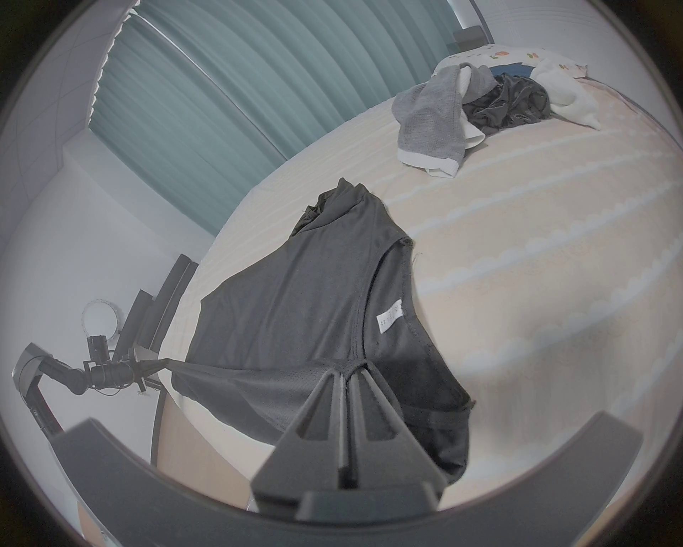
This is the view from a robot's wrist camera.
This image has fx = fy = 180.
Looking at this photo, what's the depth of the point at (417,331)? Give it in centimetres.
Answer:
Close to 14.7 cm.
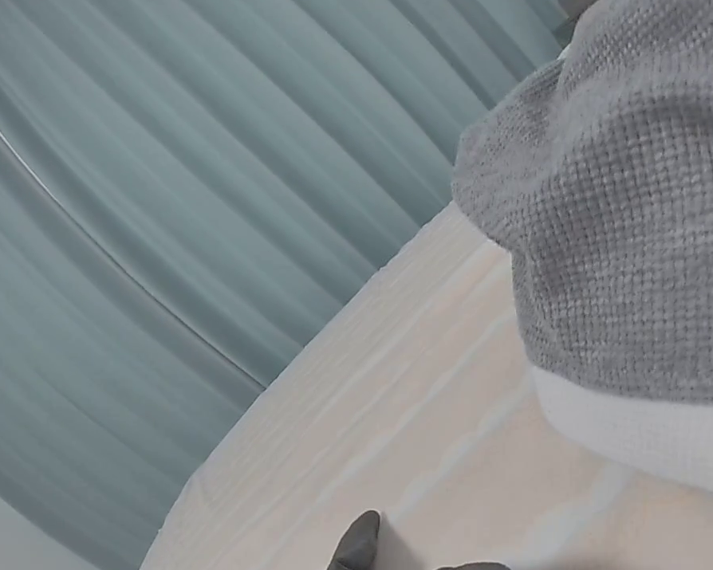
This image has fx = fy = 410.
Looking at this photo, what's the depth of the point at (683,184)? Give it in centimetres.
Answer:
Close to 8.1 cm.
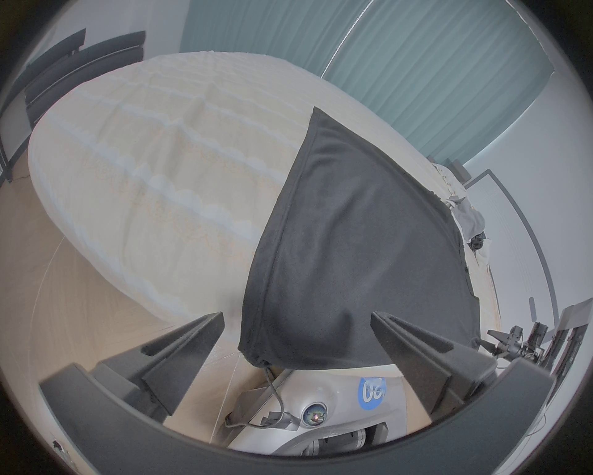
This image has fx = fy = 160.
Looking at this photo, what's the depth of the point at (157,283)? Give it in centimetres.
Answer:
Close to 8.8 cm.
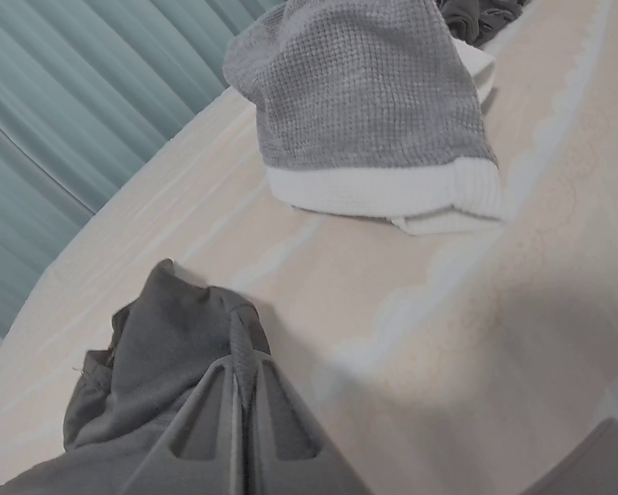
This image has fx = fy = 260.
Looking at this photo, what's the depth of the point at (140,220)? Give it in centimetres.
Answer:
Close to 35.9 cm.
